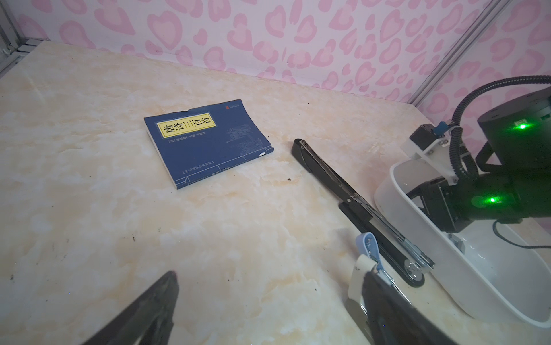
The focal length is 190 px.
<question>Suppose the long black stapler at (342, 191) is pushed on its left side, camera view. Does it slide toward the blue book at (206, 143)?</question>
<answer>no</answer>
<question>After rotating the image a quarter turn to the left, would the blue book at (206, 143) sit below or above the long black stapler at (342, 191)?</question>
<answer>below</answer>
